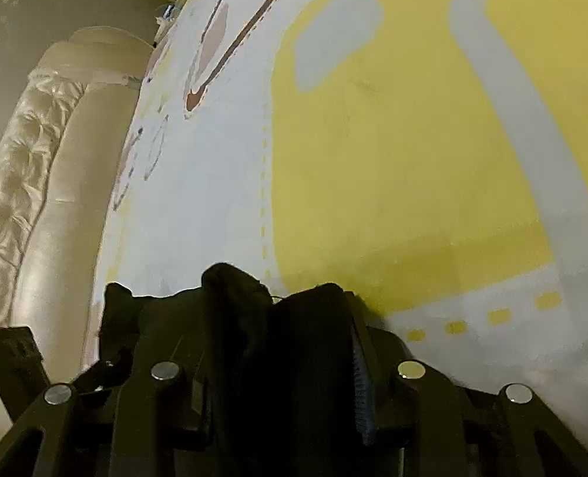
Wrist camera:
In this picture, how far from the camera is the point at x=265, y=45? 0.250 metres.
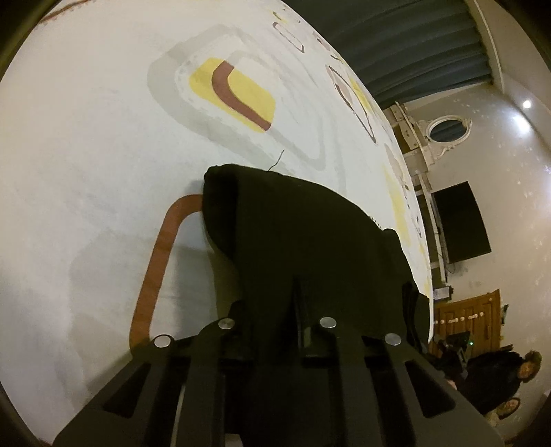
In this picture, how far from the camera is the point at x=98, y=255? 0.063 metres.
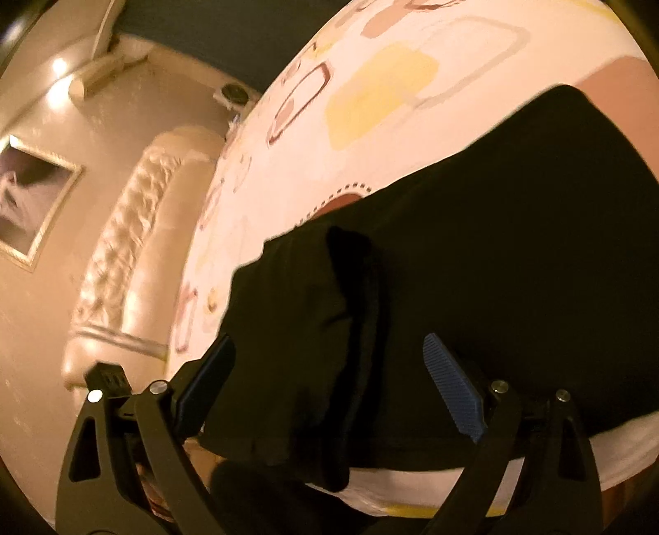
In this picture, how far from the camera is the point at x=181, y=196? 1.264 metres.
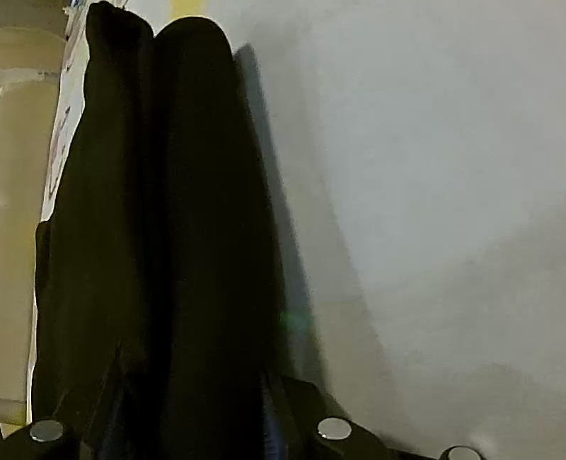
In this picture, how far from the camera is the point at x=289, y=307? 0.124 metres.
